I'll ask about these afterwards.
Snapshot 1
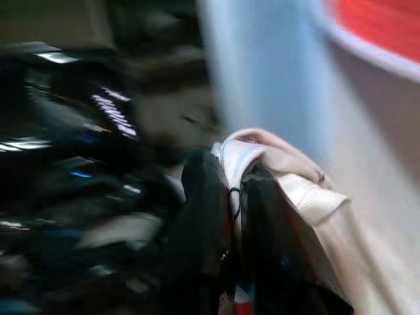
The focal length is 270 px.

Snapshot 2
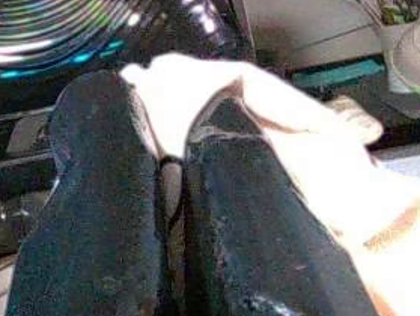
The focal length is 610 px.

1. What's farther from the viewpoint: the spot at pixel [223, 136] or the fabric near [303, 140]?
the fabric near [303, 140]
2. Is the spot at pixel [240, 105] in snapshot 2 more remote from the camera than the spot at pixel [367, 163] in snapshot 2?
no
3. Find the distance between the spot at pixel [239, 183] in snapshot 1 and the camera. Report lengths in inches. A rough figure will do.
3 inches
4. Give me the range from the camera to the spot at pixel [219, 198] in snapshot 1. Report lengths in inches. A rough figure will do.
3 inches
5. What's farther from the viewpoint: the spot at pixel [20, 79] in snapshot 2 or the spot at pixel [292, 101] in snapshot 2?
the spot at pixel [20, 79] in snapshot 2
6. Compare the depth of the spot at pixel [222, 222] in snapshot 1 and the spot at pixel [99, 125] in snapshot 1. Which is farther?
the spot at pixel [99, 125] in snapshot 1
